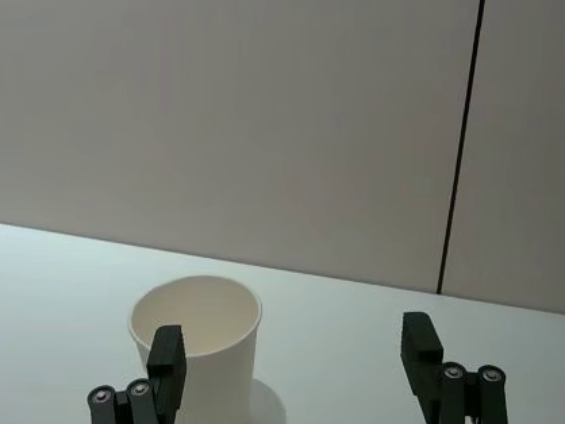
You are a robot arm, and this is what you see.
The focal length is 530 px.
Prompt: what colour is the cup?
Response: the cup is off-white.

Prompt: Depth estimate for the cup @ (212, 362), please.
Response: I'd say 329 mm.

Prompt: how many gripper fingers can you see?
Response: two

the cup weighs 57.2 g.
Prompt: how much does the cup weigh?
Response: the cup weighs 57.2 g.

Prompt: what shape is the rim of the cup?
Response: round, like a circle

